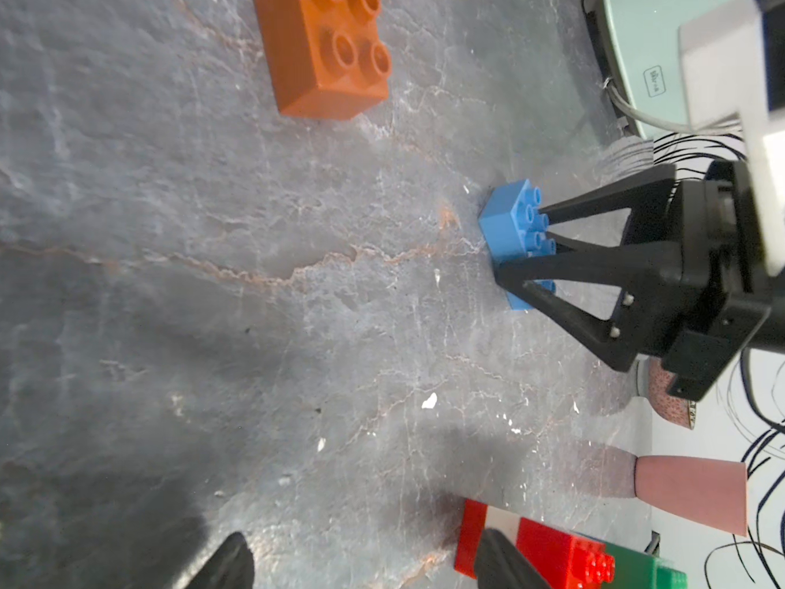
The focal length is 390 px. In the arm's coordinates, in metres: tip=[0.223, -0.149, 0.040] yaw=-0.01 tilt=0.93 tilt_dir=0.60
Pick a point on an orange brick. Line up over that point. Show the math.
Orange brick: pixel (329, 63)
Going straight down, the gripper lands at: (281, 502)
Gap right in the picture ≈ 0.002 m
Gap up in the picture ≈ 0.118 m
Picture right, in the arm's axes = (cos(yaw), sin(yaw)) = (cos(-0.01), sin(-0.01)) = (1.000, -0.010)
Picture up, in the arm's axes = (-sin(yaw), cos(yaw)) = (0.010, 1.000)
Move = gap right × picture right + gap up × picture up = 0.002 × (1.000, -0.010) + 0.118 × (0.010, 1.000) = (0.003, 0.118) m
Target = tip + move = (0.223, -0.149) + (0.003, 0.118) = (0.226, -0.031) m
Length of the move = √(0.003² + 0.118²) = 0.118 m
Lined up before moving (within 0.02 m)? 0.118 ≥ 0.02, so no
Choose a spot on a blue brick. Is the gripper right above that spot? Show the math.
Blue brick: pixel (514, 227)
Going straight down, the gripper lands at: (281, 502)
Gap right in the picture ≈ 0.131 m
Gap up in the picture ≈ 0.098 m
Picture right, in the arm's axes = (cos(yaw), sin(yaw)) = (cos(-0.01), sin(-0.01)) = (1.000, -0.010)
Picture up, in the arm's axes = (-sin(yaw), cos(yaw)) = (0.010, 1.000)
Move = gap right × picture right + gap up × picture up = 0.131 × (1.000, -0.010) + 0.098 × (0.010, 1.000) = (0.132, 0.097) m
Target = tip + move = (0.223, -0.149) + (0.132, 0.097) = (0.355, -0.052) m
Length of the move = √(0.132² + 0.097²) = 0.164 m
Lined up (within 0.02 m)? 0.164 ≥ 0.02, so no
